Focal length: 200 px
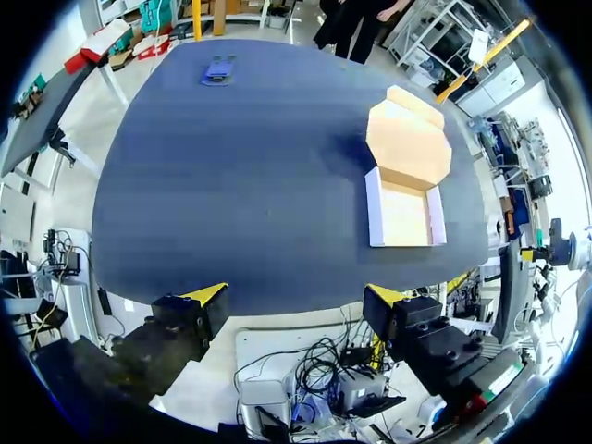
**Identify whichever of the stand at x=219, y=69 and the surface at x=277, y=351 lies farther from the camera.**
surface at x=277, y=351

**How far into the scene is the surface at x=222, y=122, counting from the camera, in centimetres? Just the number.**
31.7

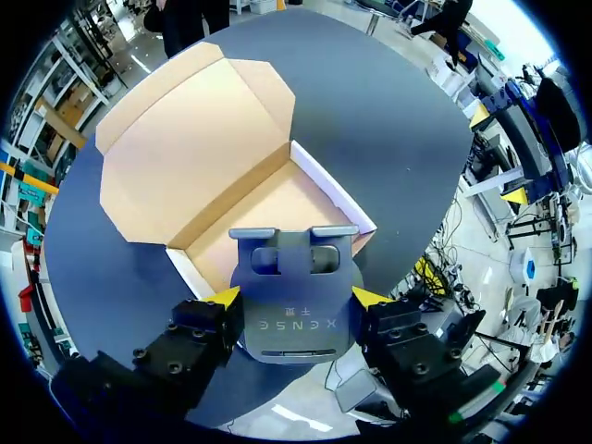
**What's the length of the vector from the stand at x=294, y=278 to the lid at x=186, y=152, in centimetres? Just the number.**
17.0

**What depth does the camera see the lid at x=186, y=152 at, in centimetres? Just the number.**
17.2

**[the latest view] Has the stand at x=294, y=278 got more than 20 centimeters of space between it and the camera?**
No.

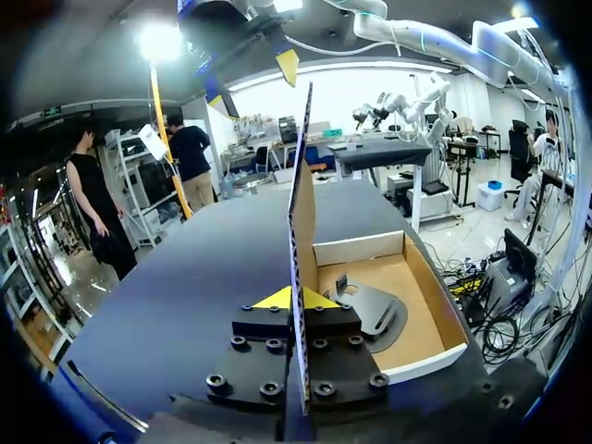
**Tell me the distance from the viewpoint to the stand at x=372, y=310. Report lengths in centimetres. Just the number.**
17.3

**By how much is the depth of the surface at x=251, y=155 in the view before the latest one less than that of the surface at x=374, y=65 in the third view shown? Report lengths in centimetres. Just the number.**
318.6

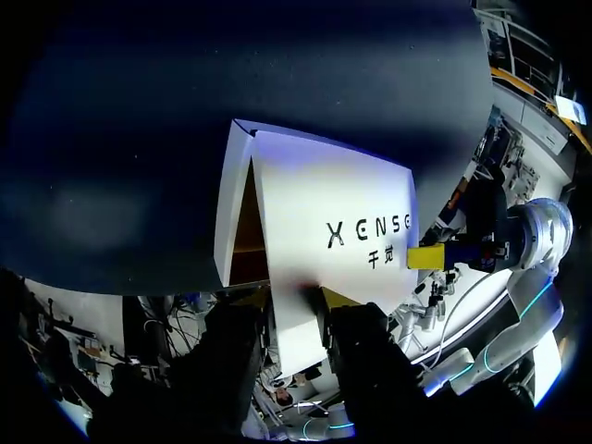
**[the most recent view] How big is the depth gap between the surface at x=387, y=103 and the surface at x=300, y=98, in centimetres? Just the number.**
3.7

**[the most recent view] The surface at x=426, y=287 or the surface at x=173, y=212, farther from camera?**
surface at x=426, y=287

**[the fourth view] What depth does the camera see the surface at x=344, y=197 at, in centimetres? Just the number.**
12.8

